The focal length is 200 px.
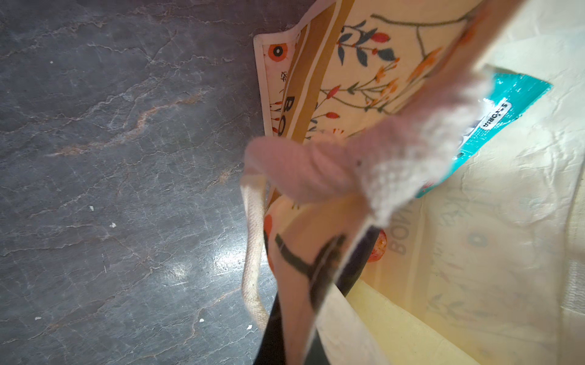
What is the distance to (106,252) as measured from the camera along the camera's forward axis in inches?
10.27

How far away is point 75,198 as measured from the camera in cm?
24.1

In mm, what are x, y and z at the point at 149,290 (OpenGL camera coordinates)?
(-195, -143, -285)

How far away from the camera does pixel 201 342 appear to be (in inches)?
12.71

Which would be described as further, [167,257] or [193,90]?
[167,257]

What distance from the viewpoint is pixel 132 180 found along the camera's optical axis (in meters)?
0.255

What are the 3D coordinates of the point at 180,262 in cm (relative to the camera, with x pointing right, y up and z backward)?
(-15.5, -10.8, -29.1)

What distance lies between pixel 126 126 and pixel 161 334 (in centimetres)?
27.8

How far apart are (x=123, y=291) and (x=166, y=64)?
28.1cm

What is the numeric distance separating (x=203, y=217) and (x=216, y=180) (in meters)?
0.052

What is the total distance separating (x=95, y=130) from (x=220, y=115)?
0.139 meters

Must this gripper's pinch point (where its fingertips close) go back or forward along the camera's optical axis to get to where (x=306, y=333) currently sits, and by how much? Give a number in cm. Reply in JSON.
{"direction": "back", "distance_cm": 2.7}

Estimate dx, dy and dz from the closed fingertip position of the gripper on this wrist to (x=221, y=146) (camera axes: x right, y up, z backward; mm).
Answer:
(-92, 95, -185)

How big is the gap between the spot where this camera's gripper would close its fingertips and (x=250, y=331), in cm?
32.0

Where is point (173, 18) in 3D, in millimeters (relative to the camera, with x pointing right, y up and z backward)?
(-135, 177, -238)

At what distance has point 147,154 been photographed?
0.836ft

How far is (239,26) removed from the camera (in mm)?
259

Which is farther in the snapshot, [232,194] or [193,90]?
[232,194]

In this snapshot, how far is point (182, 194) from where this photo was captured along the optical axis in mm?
275

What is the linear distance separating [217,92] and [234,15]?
3.56 inches

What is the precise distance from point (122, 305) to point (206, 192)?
0.598 ft

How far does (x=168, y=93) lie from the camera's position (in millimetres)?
250

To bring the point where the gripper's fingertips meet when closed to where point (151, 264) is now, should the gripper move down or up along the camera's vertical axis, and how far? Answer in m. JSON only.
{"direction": "down", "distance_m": 0.055}

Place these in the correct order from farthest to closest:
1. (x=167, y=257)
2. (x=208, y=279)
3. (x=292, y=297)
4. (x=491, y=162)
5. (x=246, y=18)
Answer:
(x=208, y=279), (x=167, y=257), (x=246, y=18), (x=491, y=162), (x=292, y=297)

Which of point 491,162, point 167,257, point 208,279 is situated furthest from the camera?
point 208,279

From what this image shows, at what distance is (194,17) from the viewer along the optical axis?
0.801ft

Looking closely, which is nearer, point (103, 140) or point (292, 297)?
point (292, 297)
